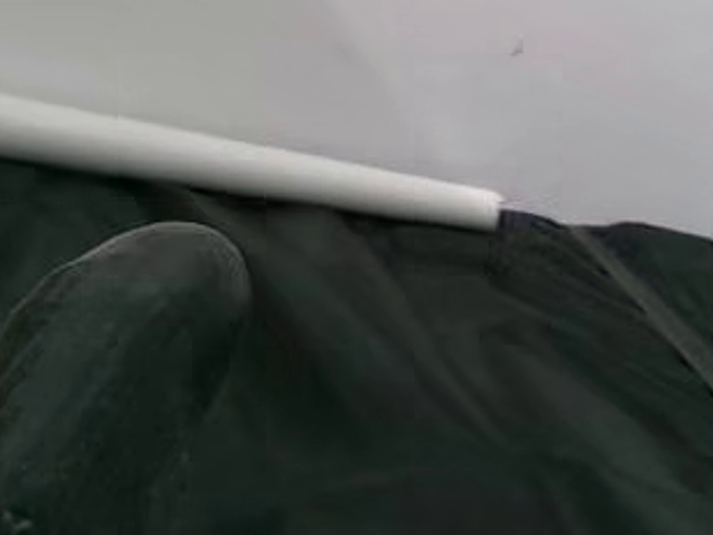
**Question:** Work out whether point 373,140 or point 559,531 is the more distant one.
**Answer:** point 373,140

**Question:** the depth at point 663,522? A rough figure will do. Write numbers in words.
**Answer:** thirty-four centimetres

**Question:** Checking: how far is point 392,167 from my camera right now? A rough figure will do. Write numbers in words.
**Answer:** fifty-eight centimetres

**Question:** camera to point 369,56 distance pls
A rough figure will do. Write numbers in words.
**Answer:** fifty-five centimetres

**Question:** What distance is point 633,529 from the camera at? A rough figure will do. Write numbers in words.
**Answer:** thirty-four centimetres

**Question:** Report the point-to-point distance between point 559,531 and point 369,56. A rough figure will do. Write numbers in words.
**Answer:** thirty-one centimetres

